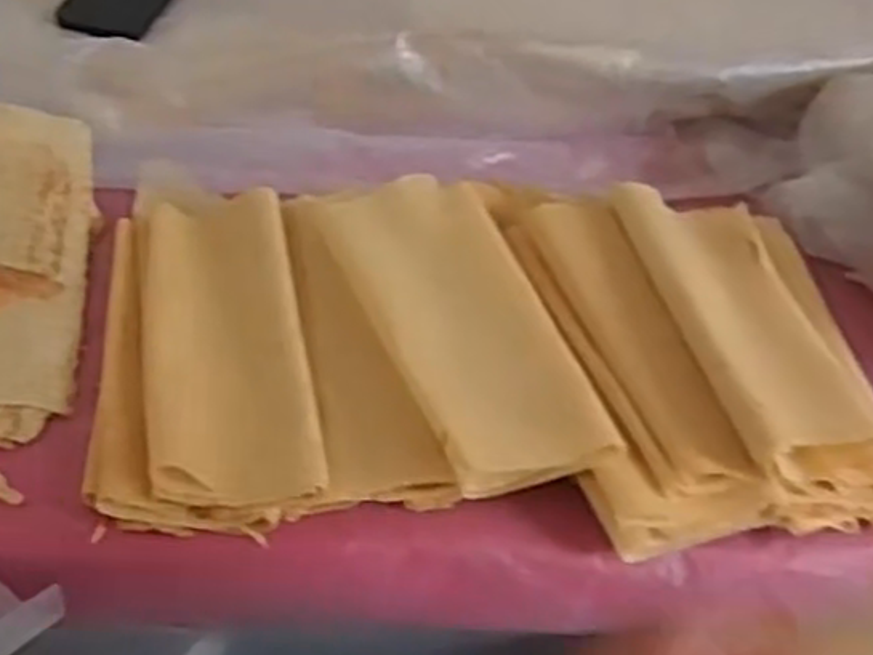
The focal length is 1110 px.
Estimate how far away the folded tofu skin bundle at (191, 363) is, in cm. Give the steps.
Edge pixels: (200, 197), (200, 531)
Actual size ≈ 21.8 cm
Size in the image = 531 − 197 = 334 px
Distance from the camera = focal length × actual size ÷ size in the image = 1110 × 21.8 ÷ 334 = 72.4 cm
